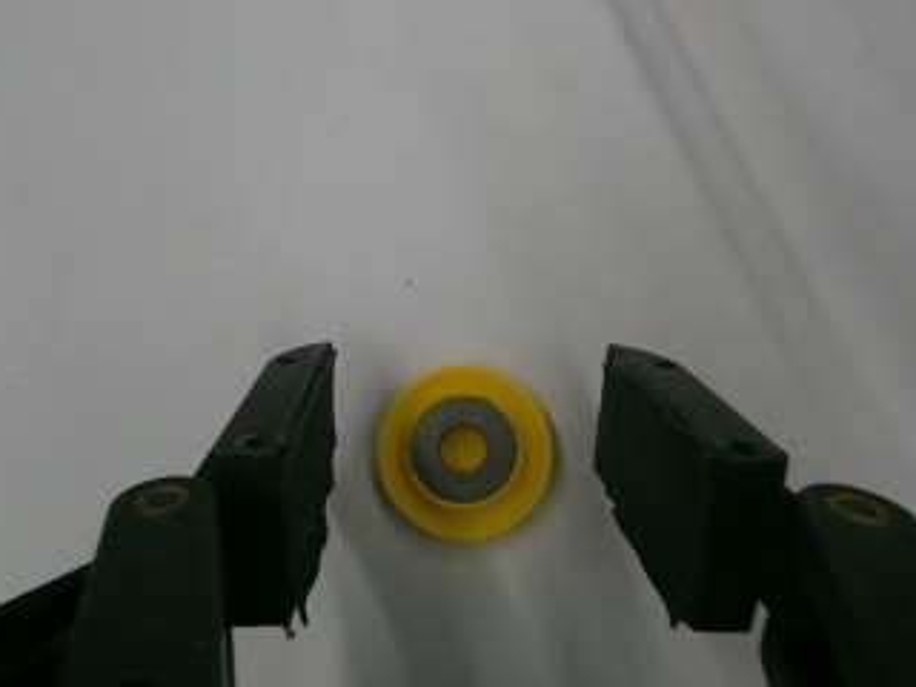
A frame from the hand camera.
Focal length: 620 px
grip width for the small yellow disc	30 mm.
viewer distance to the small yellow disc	106 mm.
